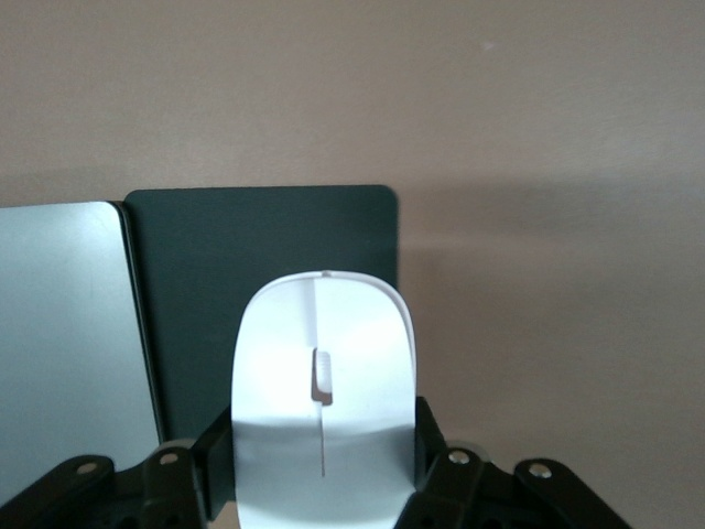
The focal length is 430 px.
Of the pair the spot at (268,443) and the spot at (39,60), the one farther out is the spot at (39,60).
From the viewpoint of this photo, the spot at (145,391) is 0.265 m away.
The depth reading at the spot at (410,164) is 0.245 m.
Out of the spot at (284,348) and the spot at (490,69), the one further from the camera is the spot at (490,69).
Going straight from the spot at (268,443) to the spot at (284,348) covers 0.028 m.
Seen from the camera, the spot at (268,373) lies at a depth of 0.127 m.
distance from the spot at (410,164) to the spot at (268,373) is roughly 0.159 m
